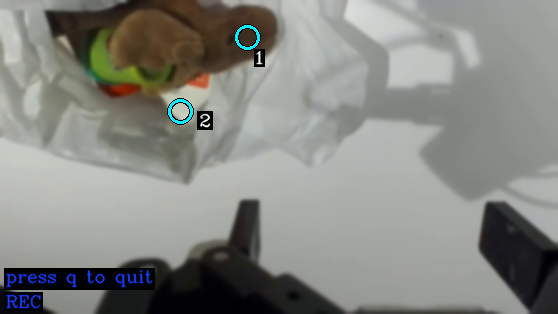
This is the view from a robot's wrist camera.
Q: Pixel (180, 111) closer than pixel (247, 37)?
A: No.
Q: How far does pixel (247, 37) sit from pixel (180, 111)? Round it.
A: Roughly 11cm.
